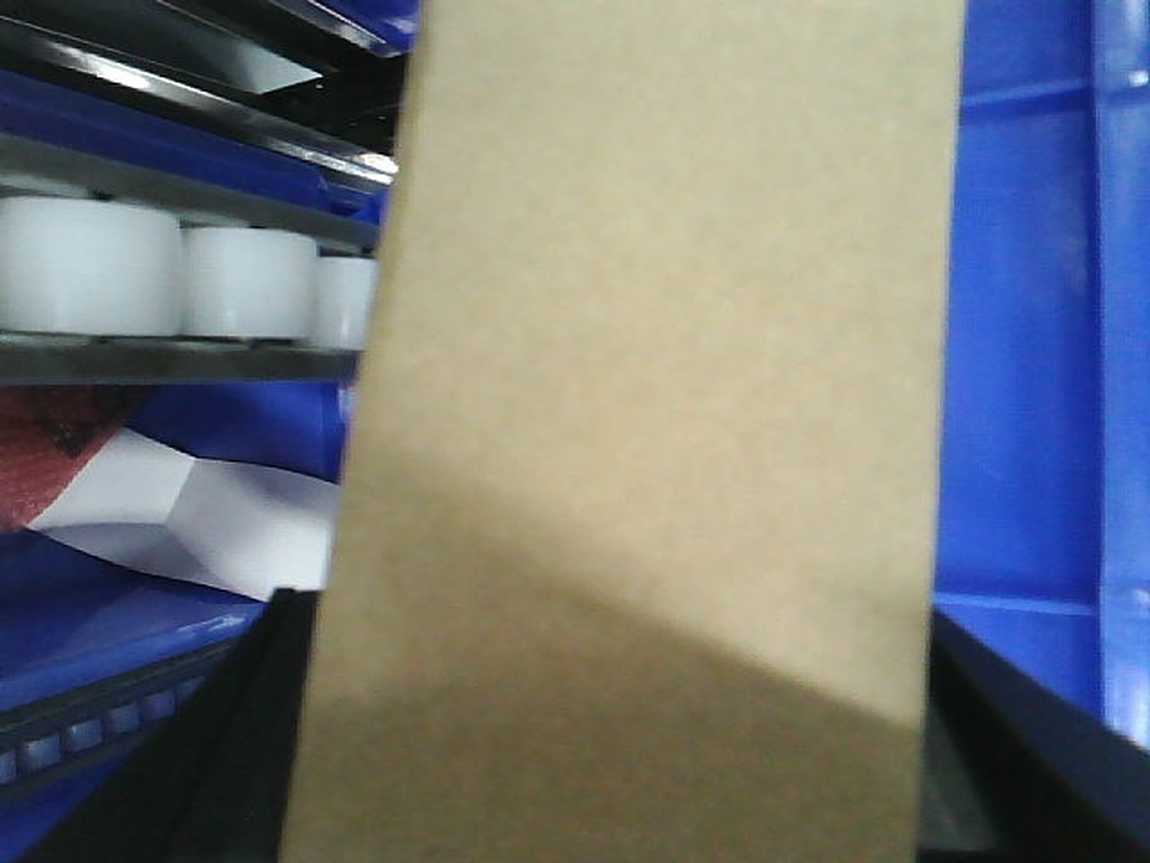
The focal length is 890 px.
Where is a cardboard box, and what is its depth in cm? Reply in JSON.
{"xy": [647, 360], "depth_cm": 8.0}
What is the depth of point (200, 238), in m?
0.21
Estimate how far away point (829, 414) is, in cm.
7.9
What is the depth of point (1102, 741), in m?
0.07
